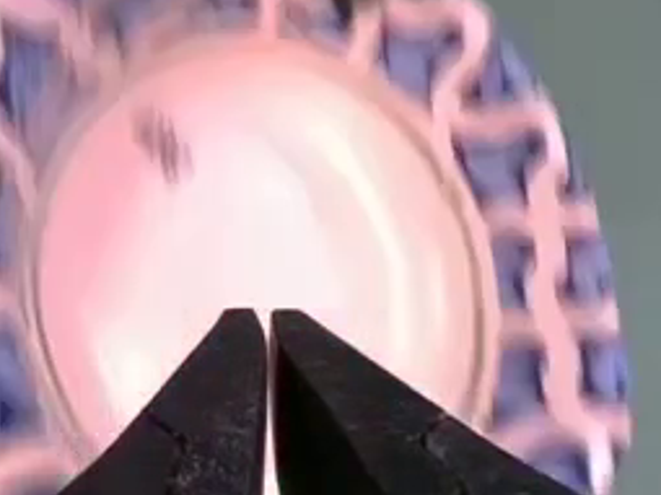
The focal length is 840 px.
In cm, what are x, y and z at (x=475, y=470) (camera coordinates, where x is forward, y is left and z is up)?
(6.8, -1.1, -1.7)

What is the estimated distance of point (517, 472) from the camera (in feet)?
0.226

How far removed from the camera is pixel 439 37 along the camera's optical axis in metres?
0.218

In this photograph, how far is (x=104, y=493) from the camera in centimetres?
6.0

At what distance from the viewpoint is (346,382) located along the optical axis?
0.279 feet

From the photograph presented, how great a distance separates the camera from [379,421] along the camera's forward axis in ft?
0.251

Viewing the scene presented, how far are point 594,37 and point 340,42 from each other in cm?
17.0

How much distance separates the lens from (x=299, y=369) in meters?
0.088

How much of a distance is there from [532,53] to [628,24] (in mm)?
43

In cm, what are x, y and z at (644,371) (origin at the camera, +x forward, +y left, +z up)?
(31.6, -10.7, -4.3)

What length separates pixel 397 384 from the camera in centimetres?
8.5

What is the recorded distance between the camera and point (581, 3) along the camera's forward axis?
13.88 inches

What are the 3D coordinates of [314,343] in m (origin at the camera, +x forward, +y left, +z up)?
(0.096, 0.002, -0.011)

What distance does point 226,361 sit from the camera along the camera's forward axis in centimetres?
8.8
